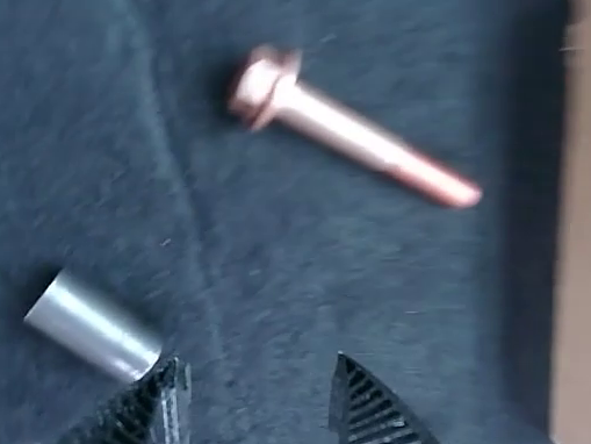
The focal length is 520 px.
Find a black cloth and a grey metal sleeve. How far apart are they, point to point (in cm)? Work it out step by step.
Black cloth: pixel (56, 133), depth ≈ 13.9 cm
Grey metal sleeve: pixel (79, 316), depth ≈ 15.2 cm
Offset in the image plane ≈ 5.0 cm
Depth offset = 15.2 - 13.9 = 1.3 cm
Total distance = √(offset in the image plane² + depth offset²) = √(5.0² + 1.3²) = 5.2 cm
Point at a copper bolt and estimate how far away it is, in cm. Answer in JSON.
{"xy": [267, 93], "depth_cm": 13.6}
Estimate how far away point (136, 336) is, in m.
0.16
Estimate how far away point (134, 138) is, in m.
0.14
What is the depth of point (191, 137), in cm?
14.3
